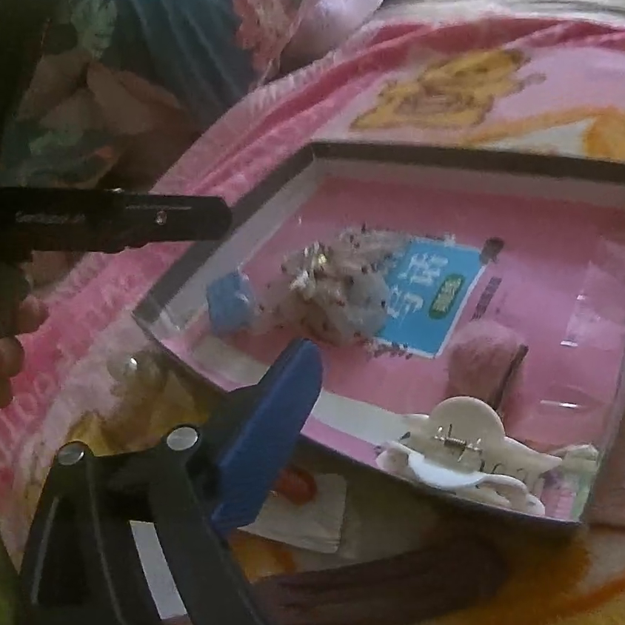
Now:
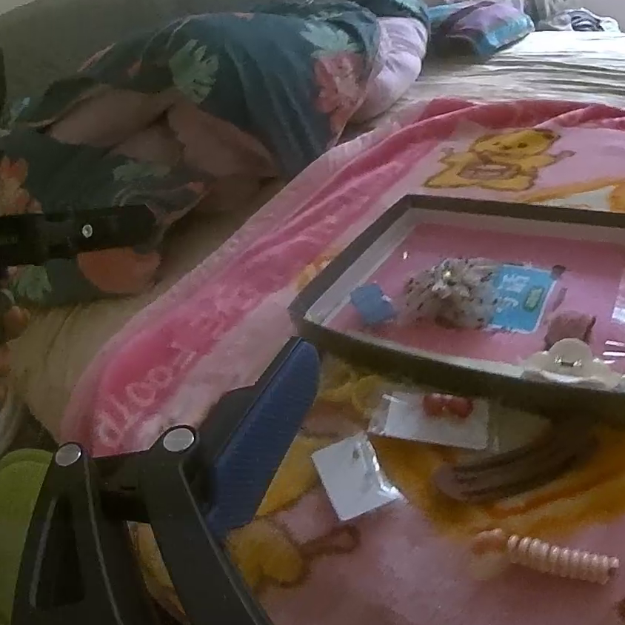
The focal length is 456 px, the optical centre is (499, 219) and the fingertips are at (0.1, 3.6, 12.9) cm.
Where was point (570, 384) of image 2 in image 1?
[454, 491]
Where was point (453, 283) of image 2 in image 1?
[323, 275]
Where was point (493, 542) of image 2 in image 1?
out of view
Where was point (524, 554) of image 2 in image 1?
out of view
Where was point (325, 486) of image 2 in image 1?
[143, 568]
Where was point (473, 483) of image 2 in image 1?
[306, 611]
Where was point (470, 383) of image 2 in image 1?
[313, 452]
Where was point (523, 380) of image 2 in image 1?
[381, 472]
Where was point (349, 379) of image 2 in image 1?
[187, 417]
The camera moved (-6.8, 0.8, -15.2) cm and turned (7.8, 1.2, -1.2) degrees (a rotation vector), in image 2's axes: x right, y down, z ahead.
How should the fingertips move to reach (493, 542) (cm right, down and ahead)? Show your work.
Same point in image 1: out of view, so can't triangulate
Estimated depth ≈ 20.3 cm
Right of the camera ≈ -0.3 cm
Down from the camera ≈ 17.7 cm
Offset = (right, down, depth) − fingertips = (-0.3, 17.7, 20.3) − (0.1, 3.6, 12.9) = (-0.4, 14.1, 7.4) cm
Between the fingers? no
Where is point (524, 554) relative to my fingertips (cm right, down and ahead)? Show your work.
Same point in image 1: out of view, so can't triangulate
Estimated depth ≈ 19.7 cm
Right of the camera ≈ 1.4 cm
Down from the camera ≈ 18.1 cm
Offset = (right, down, depth) − fingertips = (1.4, 18.1, 19.7) − (0.1, 3.6, 12.9) = (1.3, 14.5, 6.8) cm
Between the fingers? no
